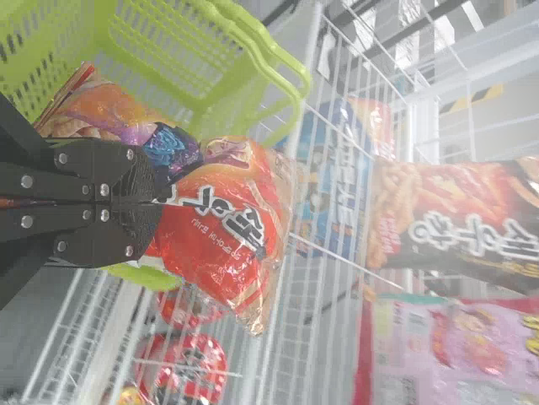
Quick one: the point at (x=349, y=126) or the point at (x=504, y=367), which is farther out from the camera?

The point at (x=349, y=126).

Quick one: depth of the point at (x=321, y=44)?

2.140 m.

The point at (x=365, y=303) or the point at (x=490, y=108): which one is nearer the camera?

The point at (x=365, y=303).

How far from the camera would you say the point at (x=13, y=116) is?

0.095 m.

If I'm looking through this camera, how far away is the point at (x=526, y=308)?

0.333 m.

